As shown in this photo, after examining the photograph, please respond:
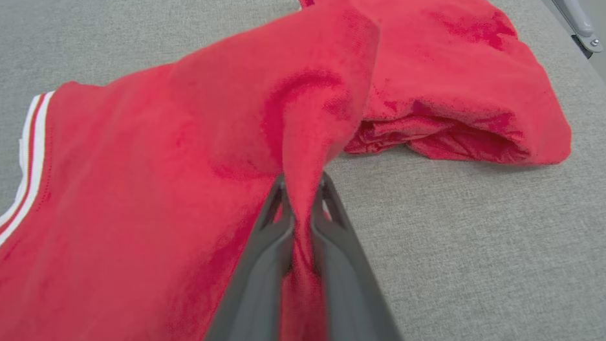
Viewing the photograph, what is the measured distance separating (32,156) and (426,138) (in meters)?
0.240

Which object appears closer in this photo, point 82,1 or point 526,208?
point 526,208

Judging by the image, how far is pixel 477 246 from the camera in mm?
192

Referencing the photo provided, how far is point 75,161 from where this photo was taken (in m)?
0.172

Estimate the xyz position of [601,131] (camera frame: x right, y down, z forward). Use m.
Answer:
(0.215, -0.028, 0.231)

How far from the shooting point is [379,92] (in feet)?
0.547

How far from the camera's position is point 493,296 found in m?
0.184

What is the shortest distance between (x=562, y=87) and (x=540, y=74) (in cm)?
6.6

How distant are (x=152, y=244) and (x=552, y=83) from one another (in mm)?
300

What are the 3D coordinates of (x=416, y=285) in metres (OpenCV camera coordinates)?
(0.063, 0.064, 0.183)

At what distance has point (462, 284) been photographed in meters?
0.185

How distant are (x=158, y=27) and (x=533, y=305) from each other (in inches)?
12.53

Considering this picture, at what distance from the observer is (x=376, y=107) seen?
0.536 ft

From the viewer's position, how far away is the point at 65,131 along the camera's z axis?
18.0cm

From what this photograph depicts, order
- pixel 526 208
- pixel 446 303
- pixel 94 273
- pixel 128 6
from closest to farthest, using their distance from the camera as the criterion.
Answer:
1. pixel 94 273
2. pixel 446 303
3. pixel 526 208
4. pixel 128 6

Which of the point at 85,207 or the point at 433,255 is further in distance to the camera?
the point at 433,255

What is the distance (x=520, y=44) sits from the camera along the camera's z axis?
221mm

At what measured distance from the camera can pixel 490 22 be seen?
227mm

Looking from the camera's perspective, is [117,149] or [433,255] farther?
[433,255]

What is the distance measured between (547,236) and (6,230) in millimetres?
314

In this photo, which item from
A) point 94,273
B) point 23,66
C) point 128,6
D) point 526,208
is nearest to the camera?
point 94,273

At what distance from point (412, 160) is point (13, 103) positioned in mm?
281

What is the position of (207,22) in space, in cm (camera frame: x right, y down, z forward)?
(-7.8, -12.1, 25.2)
